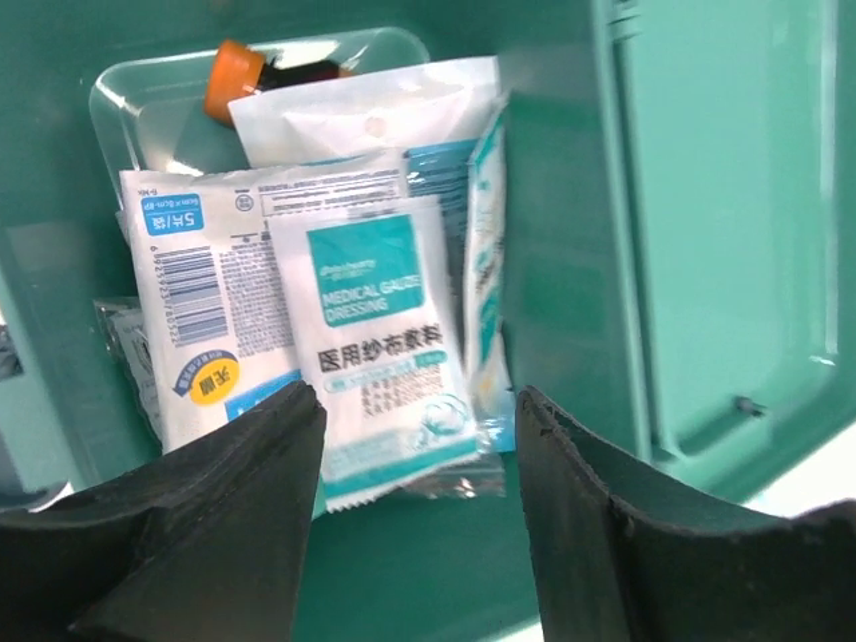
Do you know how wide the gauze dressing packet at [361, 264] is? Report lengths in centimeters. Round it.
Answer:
5 centimeters or so.
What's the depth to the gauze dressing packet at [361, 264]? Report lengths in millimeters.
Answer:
About 189 millimeters.
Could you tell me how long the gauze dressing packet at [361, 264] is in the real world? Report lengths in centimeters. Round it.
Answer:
around 10 centimeters
